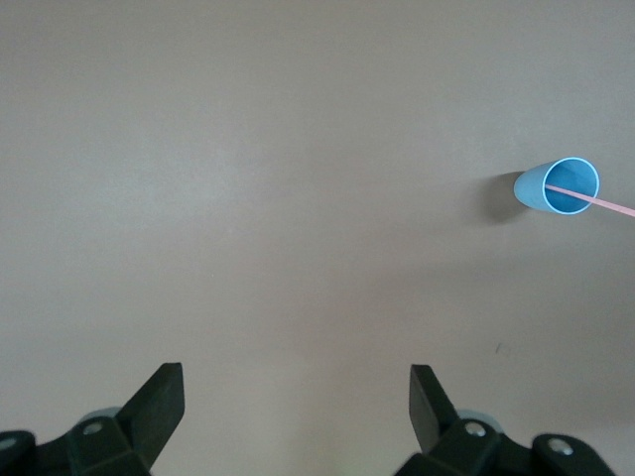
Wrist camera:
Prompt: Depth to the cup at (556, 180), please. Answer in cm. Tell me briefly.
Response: Roughly 58.0 cm from the viewpoint.

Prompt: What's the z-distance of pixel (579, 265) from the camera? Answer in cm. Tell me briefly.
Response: It's 64.1 cm away.

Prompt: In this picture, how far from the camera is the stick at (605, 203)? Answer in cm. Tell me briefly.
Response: Somewhere near 47.6 cm.

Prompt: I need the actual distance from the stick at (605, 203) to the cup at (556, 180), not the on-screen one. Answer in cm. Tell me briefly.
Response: That's roughly 11.4 cm.

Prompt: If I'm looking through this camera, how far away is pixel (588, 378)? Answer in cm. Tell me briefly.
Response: It's roughly 66.6 cm from the lens.

